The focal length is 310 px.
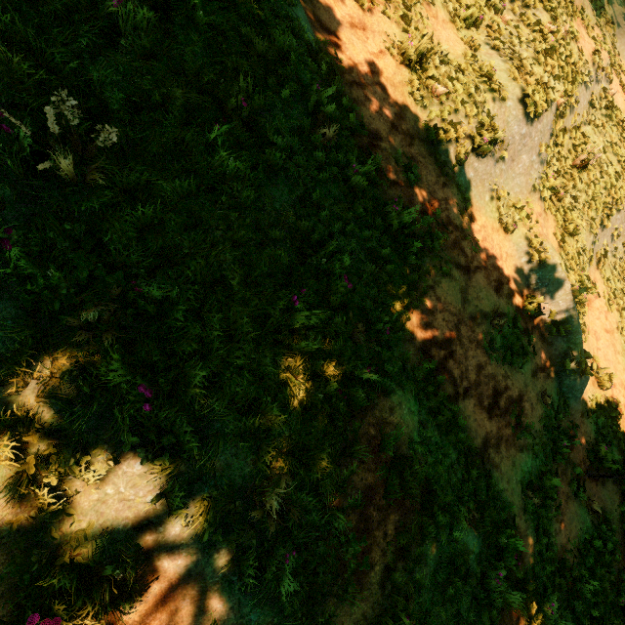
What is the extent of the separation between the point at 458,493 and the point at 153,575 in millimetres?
4052

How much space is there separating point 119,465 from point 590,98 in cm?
1840

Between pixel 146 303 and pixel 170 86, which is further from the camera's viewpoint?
pixel 170 86

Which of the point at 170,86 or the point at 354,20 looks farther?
the point at 354,20

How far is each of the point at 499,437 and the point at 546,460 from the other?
7.37 ft

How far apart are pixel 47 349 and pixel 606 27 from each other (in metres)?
26.8

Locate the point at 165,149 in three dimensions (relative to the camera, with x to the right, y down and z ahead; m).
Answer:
(-1.36, -1.50, 2.89)

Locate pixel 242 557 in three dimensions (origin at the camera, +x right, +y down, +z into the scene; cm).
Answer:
(-62, 216, 276)

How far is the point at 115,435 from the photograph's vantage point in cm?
246

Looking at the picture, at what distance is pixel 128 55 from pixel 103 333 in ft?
7.93

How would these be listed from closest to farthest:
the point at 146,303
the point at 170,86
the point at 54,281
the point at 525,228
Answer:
the point at 54,281 → the point at 146,303 → the point at 170,86 → the point at 525,228

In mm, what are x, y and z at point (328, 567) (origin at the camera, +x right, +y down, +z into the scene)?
(158, 2511, 3072)

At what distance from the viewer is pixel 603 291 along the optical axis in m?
12.5

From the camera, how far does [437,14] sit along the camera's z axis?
26.9ft

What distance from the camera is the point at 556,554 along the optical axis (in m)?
7.00

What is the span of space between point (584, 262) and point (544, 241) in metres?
3.82

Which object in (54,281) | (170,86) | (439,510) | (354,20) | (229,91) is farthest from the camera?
(354,20)

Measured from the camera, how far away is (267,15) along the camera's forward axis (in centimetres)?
395

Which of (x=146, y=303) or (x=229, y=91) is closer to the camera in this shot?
(x=146, y=303)

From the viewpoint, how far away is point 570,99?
1122 centimetres

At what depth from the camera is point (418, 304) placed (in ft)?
18.7

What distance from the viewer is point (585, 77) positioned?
11516mm

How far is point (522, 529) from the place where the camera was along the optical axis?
20.8 feet
